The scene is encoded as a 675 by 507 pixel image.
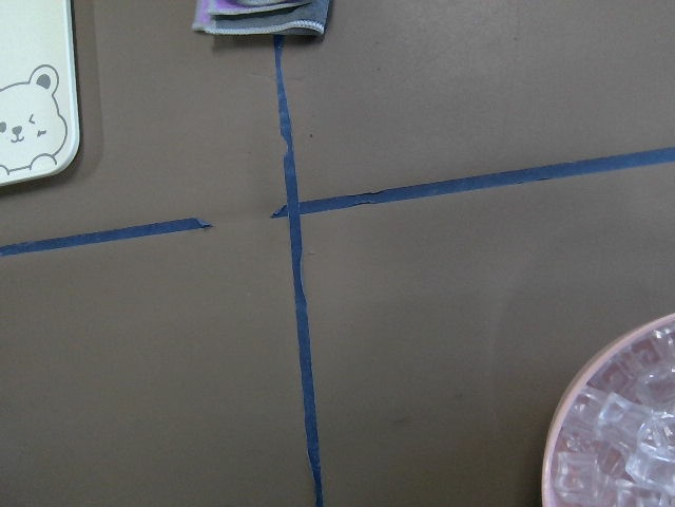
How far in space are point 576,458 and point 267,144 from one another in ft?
1.035

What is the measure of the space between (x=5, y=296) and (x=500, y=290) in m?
0.445

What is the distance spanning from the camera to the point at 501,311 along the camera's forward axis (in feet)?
1.160

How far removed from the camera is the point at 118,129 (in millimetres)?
440

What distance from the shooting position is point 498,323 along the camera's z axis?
35.4cm

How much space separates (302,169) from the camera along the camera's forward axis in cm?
39.6

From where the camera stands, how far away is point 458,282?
14.25 inches

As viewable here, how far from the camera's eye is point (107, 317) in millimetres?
432

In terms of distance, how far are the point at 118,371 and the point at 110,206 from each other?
146 mm

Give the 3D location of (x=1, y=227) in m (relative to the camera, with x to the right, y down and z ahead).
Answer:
(-0.323, -0.023, 0.465)

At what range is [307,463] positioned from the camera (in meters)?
0.381

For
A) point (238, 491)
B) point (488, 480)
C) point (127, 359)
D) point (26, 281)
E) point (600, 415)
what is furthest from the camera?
point (26, 281)

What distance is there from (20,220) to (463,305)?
0.412 meters

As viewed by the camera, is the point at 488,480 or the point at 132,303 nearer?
the point at 488,480

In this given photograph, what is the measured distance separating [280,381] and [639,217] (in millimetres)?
290

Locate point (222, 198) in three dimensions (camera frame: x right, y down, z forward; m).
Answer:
(-0.099, -0.045, 0.412)

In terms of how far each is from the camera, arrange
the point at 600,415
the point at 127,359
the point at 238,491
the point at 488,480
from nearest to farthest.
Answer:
the point at 600,415
the point at 488,480
the point at 238,491
the point at 127,359

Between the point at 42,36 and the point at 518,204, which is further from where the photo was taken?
the point at 42,36

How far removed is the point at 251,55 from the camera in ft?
1.355

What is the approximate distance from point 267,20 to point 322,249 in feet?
0.636

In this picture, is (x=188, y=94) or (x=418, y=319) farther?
(x=188, y=94)

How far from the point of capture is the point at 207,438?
40.2cm

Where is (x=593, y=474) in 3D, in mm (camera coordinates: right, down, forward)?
(152, 133, 290)
